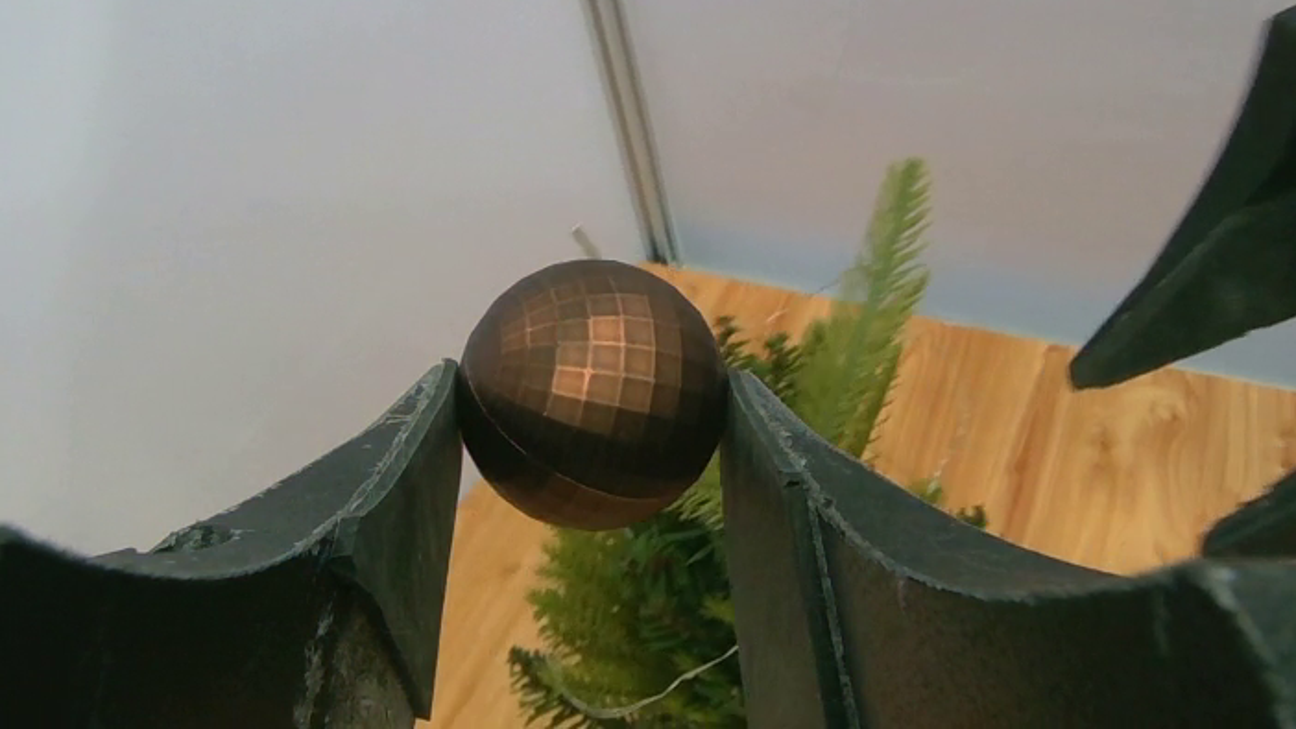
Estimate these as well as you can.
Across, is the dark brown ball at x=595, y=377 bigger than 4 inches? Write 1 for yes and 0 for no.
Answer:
0
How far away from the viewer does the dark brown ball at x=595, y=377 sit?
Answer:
About 12.3 centimetres from the camera.
